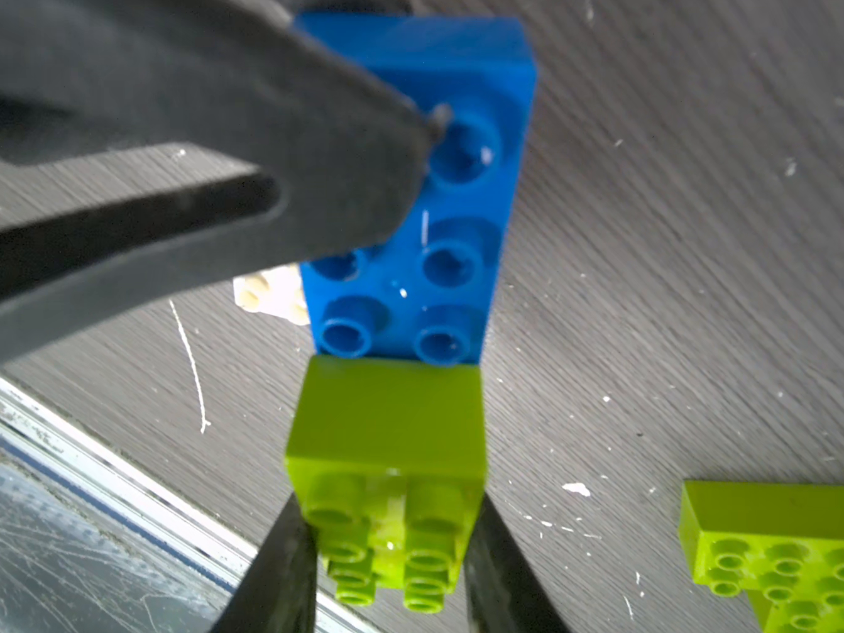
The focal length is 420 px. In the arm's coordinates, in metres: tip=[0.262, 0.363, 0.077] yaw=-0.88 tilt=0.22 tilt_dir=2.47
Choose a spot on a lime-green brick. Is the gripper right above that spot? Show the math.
Lime-green brick: pixel (389, 428)
Going straight down, the gripper lands at: (432, 510)
Gap right in the picture ≈ -0.007 m
Gap up in the picture ≈ 0.033 m
Picture right, in the arm's axes = (cos(yaw), sin(yaw)) = (cos(-0.88), sin(-0.88)) = (0.637, -0.771)
Picture up, in the arm's axes = (-sin(yaw), cos(yaw)) = (0.771, 0.637)
Move = gap right * picture right + gap up * picture up = -0.007 * (0.637, -0.771) + 0.033 * (0.771, 0.637) = (0.021, 0.026) m
Goal = tip + move = (0.262, 0.363) + (0.021, 0.026) = (0.283, 0.389) m
Length of the move = sqrt(0.021^2 + 0.026^2) = 0.033 m
Lined up (within 0.02 m)? 0.033 >= 0.02, so no
